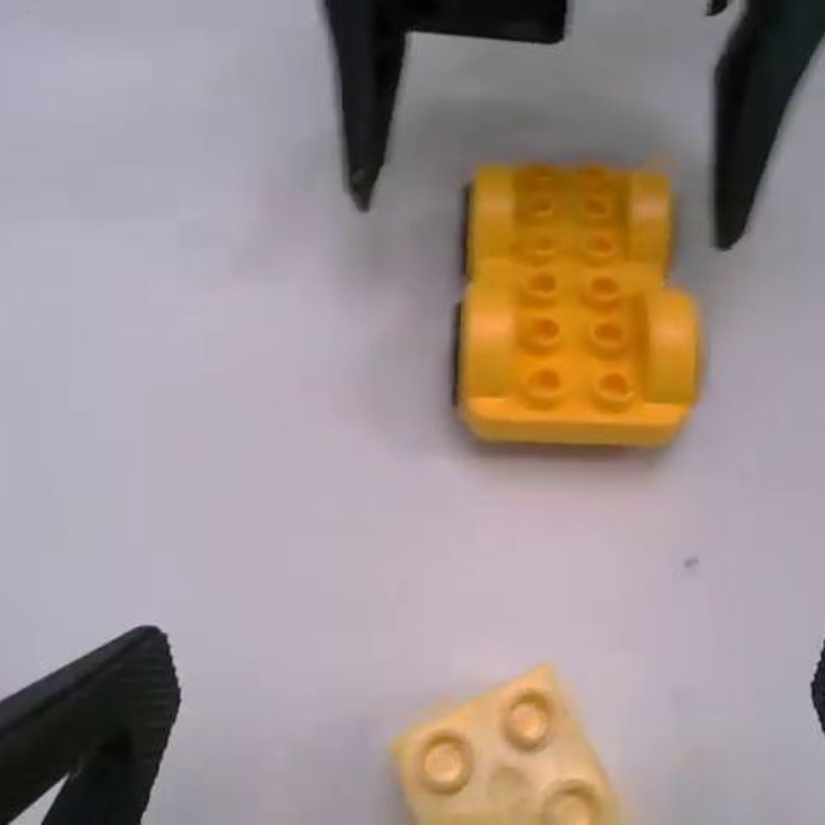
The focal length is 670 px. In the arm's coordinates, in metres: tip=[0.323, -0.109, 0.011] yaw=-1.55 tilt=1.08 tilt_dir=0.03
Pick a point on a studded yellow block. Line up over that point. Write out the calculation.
Studded yellow block: at (576, 348)
Where the gripper would land: (501, 711)
Gap right in the image ≈ 0.020 m
Gap up in the image ≈ 0.084 m
Image right, in the arm's axes = (cos(yaw), sin(yaw)) = (cos(-1.55), sin(-1.55)) = (0.021, -1.000)
Image up, in the arm's axes = (-sin(yaw), cos(yaw)) = (1.000, 0.021)
Move = gap right × image right + gap up × image up = 0.020 × (0.021, -1.000) + 0.084 × (1.000, 0.021) = (0.084, -0.018) m
Goal = tip + move = (0.323, -0.109) + (0.084, -0.018) = (0.407, -0.127) m
Distance to move = √(0.084² + (-0.018)²) = 0.086 m
Already lined up (within 0.02 m)? 0.086 ≥ 0.02, so no
